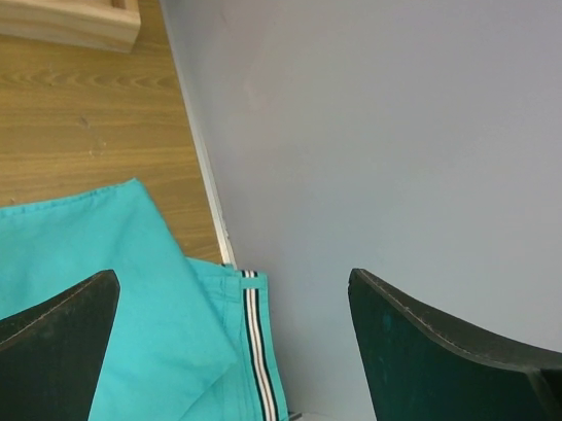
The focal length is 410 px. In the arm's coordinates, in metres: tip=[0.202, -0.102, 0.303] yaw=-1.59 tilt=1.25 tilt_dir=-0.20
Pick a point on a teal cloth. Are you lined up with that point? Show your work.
Teal cloth: pixel (168, 413)
Going straight down, the gripper lands at: (98, 333)
Error right in the picture ≈ 0.065 m
Error up in the picture ≈ -0.072 m
Picture right, in the arm's axes = (cos(yaw), sin(yaw)) = (cos(-1.59), sin(-1.59)) = (-0.019, -1.000)
Picture up, in the arm's axes = (-sin(yaw), cos(yaw)) = (1.000, -0.019)
Move = error right × picture right + error up × picture up = 0.065 × (-0.019, -1.000) + (-0.072) × (1.000, -0.019) = (-0.073, -0.064) m
Target = tip + move = (0.202, -0.102) + (-0.073, -0.064) = (0.129, -0.166) m
Length of the move = √((-0.073)² + (-0.064)²) = 0.097 m
Lined up (within 0.02 m)? 0.097 ≥ 0.02, so no
